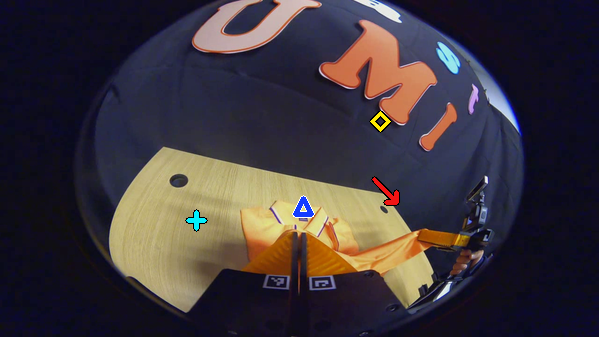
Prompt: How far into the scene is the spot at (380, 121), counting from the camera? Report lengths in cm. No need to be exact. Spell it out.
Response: forty-two centimetres

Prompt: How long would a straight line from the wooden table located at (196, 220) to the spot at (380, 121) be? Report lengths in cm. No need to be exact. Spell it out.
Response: sixty-two centimetres

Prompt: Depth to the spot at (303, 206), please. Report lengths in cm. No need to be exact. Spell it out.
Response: forty-six centimetres

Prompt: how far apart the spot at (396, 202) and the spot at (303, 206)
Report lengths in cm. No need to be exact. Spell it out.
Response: seventy-two centimetres

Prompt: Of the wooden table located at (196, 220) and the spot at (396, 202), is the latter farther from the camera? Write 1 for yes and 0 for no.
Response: 1

